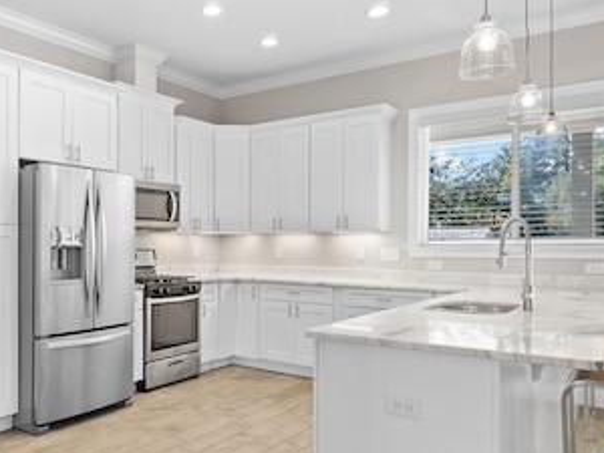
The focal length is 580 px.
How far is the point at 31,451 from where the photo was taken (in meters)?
3.13

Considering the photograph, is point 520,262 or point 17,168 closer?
point 17,168

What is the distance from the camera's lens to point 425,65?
5.62 metres

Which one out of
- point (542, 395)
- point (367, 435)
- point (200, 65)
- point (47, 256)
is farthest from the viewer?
point (200, 65)

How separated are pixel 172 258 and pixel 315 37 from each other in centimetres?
252

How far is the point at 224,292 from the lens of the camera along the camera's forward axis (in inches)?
219

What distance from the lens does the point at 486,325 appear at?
2.57 metres

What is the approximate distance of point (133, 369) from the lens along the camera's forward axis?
4.39 meters

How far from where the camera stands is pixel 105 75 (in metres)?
5.11

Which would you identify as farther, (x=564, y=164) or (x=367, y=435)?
(x=564, y=164)

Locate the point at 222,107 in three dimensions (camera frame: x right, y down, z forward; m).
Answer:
(-0.96, -1.38, 6.74)

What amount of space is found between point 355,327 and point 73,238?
2.20m

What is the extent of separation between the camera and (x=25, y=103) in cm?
360

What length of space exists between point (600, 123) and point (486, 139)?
79 centimetres

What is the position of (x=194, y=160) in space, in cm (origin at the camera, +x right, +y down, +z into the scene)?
(-109, -65, 565)

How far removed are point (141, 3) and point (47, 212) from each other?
1798 millimetres

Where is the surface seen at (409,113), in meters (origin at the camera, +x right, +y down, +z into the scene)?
(0.90, -1.01, 5.63)

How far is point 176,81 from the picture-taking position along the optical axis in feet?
19.7

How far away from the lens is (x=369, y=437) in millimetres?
2205

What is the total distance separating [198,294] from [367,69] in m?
2.70

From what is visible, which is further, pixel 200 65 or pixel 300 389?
pixel 200 65

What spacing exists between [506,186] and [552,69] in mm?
950

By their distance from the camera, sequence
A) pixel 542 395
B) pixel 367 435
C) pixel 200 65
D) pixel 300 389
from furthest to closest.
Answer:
pixel 200 65
pixel 300 389
pixel 542 395
pixel 367 435
